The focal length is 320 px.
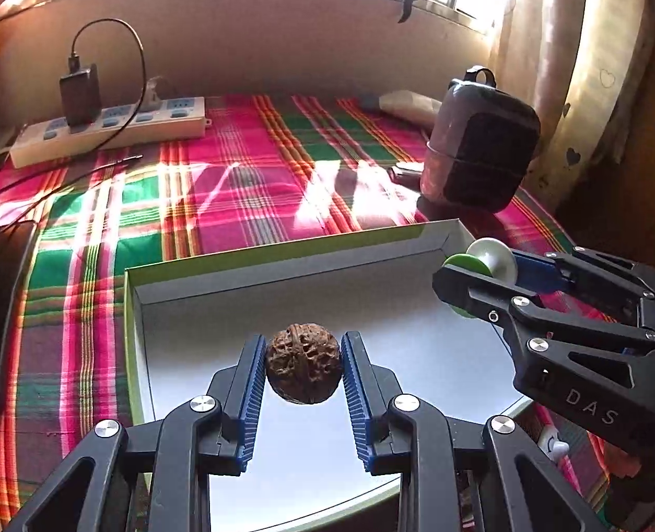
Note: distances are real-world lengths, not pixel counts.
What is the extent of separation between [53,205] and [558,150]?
3.413ft

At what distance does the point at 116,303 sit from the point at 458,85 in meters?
0.318

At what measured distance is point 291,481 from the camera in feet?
0.432

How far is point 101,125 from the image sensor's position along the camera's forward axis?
0.268m

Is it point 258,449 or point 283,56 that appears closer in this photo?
point 258,449

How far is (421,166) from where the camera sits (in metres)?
0.366

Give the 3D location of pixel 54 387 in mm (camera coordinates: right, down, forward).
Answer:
(-154, 71, 125)

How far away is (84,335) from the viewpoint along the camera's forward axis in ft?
0.499

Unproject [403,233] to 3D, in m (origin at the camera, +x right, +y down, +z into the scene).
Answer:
(0.054, -0.023, 0.225)

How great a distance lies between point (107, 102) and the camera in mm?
360

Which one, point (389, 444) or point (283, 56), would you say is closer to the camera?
point (389, 444)

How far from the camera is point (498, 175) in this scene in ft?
0.906

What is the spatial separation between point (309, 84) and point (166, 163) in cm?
31.3

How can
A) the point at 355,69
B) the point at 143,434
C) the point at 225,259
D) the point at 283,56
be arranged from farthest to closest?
the point at 355,69, the point at 283,56, the point at 225,259, the point at 143,434

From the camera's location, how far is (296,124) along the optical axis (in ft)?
1.259

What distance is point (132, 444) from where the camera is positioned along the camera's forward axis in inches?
2.39

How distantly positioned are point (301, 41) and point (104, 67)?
12.16 inches

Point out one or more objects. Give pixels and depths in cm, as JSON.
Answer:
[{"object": "spool", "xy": [486, 260], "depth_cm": 15.0}, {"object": "white power strip", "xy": [110, 130], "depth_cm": 26.6}, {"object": "open box", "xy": [136, 292], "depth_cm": 16.4}, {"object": "brown wrinkled walnut", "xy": [302, 363], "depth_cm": 10.4}]
